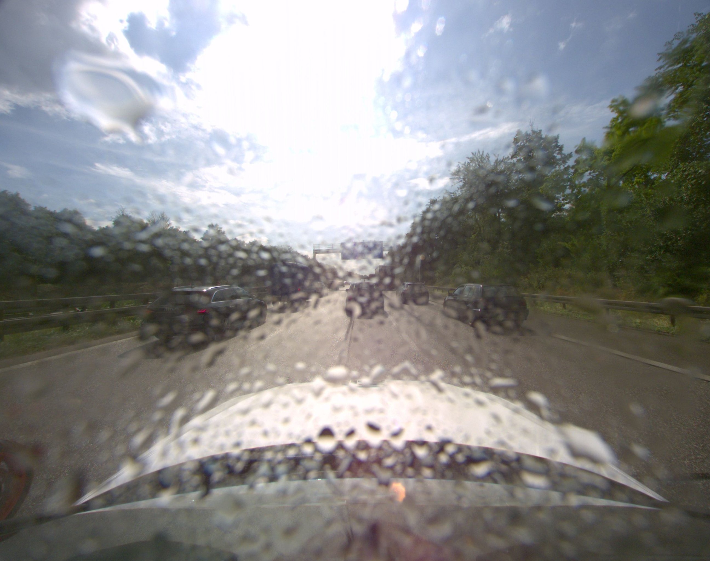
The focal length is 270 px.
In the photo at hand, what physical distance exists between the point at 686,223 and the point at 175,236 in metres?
76.9

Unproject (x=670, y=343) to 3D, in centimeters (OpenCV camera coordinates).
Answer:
(711, 145, 609)

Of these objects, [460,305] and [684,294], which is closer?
[460,305]

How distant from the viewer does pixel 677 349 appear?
5460 mm

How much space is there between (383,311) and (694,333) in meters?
8.91

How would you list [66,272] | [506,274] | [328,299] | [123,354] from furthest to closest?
[66,272] → [506,274] → [328,299] → [123,354]

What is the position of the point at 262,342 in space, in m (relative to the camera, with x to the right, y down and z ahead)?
(-2.45, 1.58, 6.68)

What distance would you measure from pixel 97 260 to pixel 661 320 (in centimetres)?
8845

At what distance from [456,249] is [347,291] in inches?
1581

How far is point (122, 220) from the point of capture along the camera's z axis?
66.1 metres

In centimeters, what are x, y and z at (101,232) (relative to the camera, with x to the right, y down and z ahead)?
(-6328, -1121, 6511)

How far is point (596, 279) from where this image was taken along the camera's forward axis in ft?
46.3

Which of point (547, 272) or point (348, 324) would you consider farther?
point (547, 272)

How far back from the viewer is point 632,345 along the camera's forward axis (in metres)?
5.89

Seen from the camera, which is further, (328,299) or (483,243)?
(483,243)

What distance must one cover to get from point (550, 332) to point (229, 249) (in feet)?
275

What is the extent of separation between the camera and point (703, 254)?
999cm

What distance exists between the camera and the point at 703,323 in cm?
858

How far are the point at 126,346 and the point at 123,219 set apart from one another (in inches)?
2525

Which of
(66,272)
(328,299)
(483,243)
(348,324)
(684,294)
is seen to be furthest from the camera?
(66,272)

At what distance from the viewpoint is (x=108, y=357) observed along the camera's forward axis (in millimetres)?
5313

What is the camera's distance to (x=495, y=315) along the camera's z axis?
7.90m

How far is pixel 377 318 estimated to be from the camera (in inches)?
429
